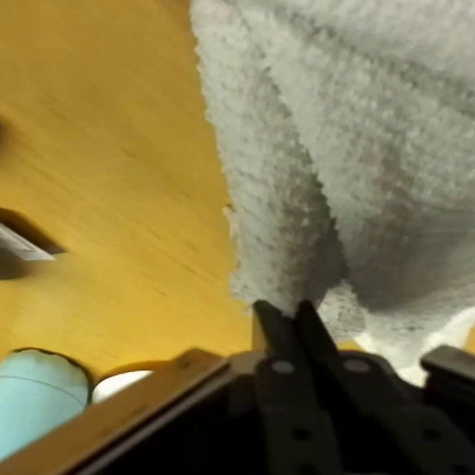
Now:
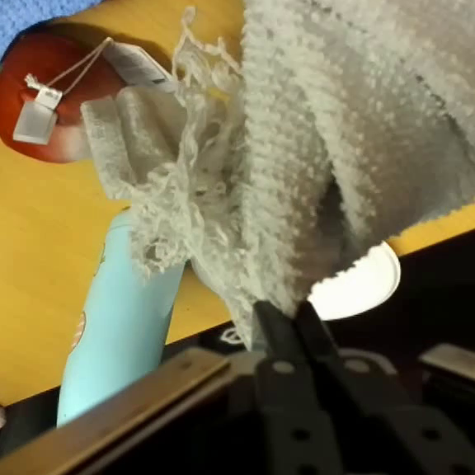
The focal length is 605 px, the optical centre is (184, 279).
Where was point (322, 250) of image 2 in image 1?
moved
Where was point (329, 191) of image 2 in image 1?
moved
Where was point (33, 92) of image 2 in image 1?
out of view
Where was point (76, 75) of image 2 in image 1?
out of view
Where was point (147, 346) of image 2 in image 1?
out of view
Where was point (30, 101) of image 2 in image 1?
out of view
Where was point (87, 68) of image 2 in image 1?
out of view
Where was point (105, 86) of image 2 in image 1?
out of view
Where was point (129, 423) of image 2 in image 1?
on the gripper
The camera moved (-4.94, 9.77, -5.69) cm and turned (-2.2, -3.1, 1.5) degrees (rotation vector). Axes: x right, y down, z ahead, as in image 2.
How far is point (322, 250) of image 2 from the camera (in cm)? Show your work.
Match in image 1: it moved, so can't triangulate
Depth ≈ 16.0 cm
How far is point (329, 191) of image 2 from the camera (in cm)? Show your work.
Match in image 1: it moved, so can't triangulate
Depth ≈ 15.5 cm
